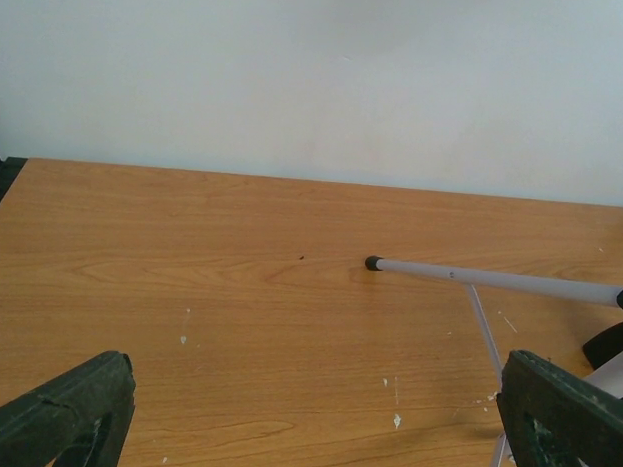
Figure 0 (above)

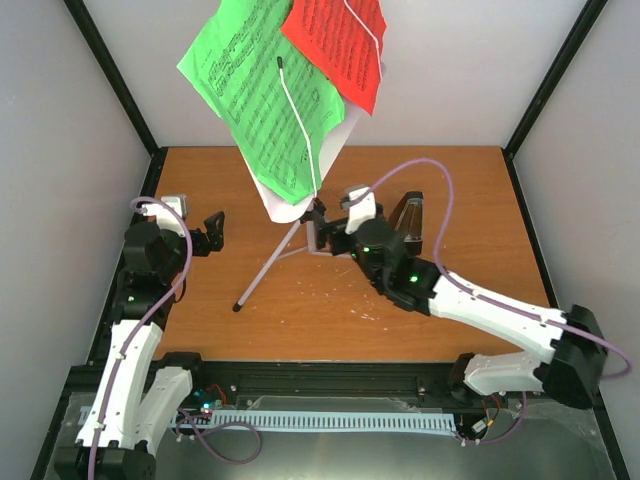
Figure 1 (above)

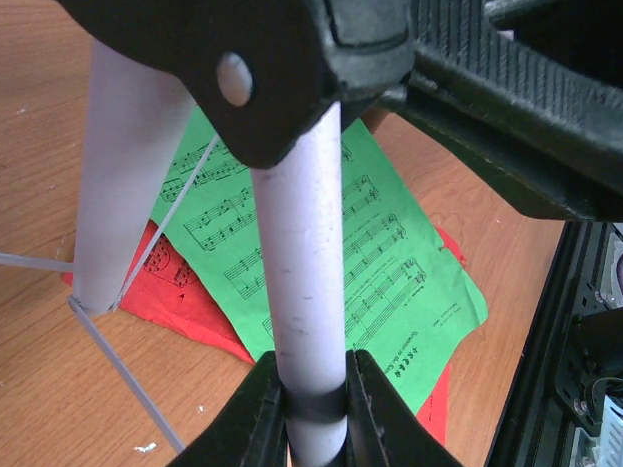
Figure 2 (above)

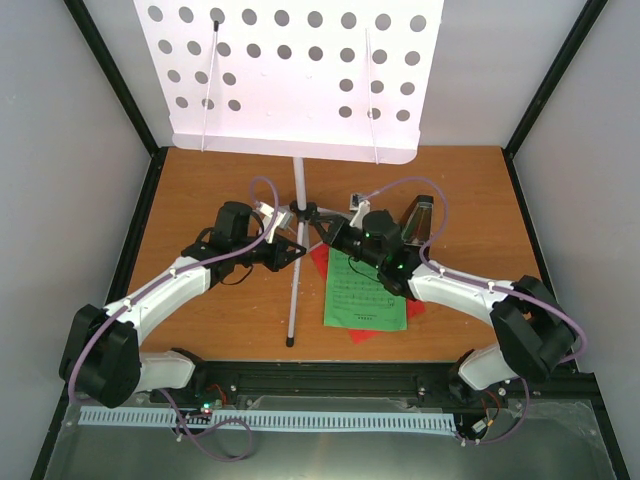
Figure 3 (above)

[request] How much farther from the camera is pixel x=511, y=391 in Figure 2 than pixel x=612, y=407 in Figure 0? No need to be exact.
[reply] 31 centimetres
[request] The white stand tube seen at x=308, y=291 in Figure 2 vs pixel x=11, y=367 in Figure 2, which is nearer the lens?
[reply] The white stand tube seen at x=308, y=291 in Figure 2
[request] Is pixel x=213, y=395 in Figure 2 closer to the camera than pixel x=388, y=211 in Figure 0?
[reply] Yes
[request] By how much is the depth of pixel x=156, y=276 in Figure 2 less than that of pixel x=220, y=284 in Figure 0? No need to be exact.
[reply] 20 centimetres
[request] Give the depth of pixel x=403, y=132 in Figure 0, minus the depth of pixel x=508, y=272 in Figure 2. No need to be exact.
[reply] 16 centimetres
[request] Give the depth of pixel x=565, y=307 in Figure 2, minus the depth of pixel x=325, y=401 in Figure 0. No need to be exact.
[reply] 9 centimetres
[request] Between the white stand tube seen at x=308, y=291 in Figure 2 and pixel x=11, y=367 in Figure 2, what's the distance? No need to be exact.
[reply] ~21 centimetres
